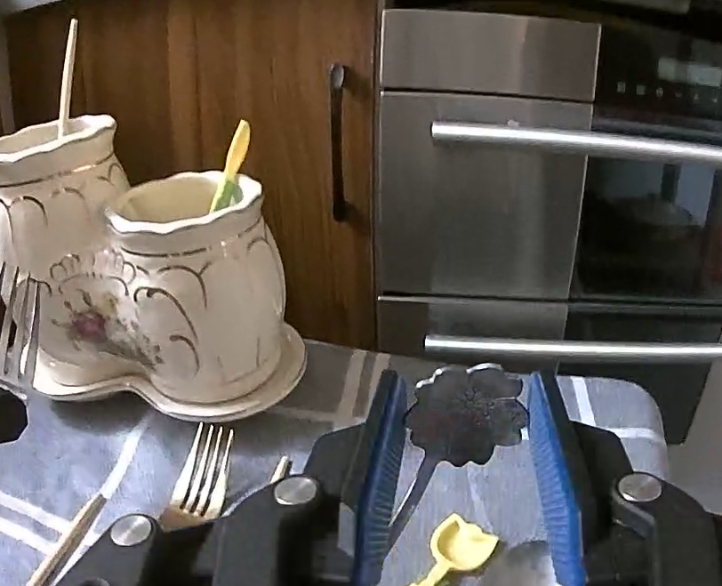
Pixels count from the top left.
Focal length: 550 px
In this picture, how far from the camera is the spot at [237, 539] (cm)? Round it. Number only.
7
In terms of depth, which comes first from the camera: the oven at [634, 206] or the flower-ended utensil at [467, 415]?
flower-ended utensil
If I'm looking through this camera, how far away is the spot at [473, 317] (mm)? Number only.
576
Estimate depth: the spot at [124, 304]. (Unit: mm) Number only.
245
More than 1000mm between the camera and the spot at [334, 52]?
no
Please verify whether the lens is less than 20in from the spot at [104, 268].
yes
